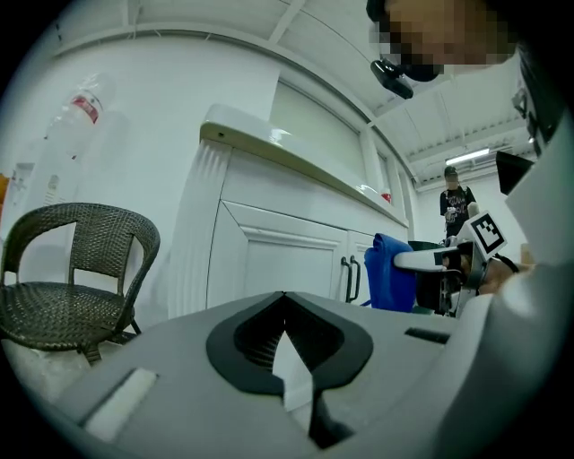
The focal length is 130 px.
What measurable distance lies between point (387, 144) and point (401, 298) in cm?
314.4

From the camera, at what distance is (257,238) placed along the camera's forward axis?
206 millimetres

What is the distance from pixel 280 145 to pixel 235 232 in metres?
0.157

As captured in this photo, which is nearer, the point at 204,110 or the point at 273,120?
the point at 204,110

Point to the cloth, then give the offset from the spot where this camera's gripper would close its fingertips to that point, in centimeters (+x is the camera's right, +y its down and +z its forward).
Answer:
(391,274), offset (15.8, 2.2, 6.4)

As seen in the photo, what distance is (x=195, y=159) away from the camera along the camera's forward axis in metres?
0.166

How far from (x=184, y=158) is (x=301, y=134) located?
1069 millimetres

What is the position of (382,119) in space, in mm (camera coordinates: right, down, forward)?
(1517, -1682, 1520)

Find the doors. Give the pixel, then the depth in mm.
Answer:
(278, 261), 223 mm

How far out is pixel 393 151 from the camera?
2129 millimetres

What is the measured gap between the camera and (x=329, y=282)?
0.278m

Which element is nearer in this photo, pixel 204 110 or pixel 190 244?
pixel 190 244

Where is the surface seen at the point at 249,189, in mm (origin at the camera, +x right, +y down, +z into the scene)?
(-57, -59, 207)

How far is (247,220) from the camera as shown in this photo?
0.653 ft

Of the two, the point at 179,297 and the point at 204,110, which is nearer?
the point at 179,297

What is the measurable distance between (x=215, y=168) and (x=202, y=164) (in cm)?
2.1

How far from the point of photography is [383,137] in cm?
193.9

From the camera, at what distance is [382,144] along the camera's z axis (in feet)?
6.484

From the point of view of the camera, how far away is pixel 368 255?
8.34 inches

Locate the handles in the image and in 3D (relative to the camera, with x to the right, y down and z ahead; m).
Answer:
(351, 280), at (0.155, 0.127, 0.290)
